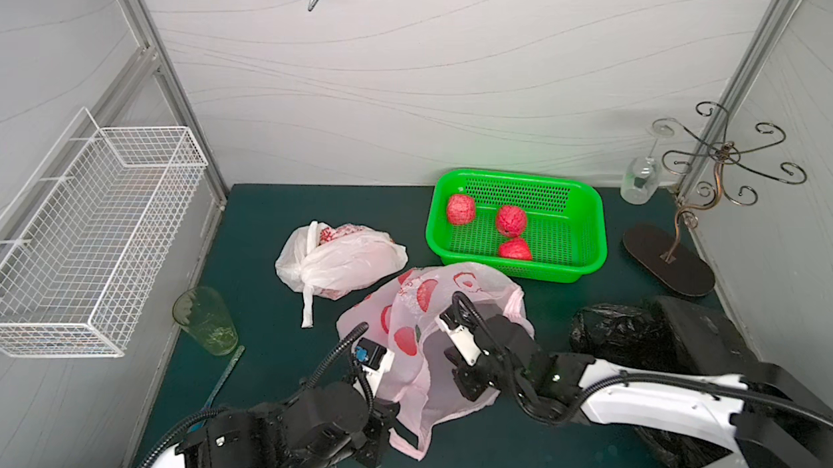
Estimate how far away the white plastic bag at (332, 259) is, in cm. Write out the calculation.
Physical size ≈ 20.6 cm
Endpoints: (288, 287), (376, 231)
Size in pixels = √((376 - 288)² + (287 - 231)²) = 104 px
Focal length ≈ 490 px
Distance from the camera = focal length · physical size / size in pixels = 490 · 20.6 / 104 = 97.1 cm
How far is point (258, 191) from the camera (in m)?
1.25
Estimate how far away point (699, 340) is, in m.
0.85
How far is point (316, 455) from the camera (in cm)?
49.7
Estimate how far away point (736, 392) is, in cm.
47.1
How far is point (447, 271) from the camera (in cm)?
86.1
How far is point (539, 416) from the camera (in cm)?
62.1
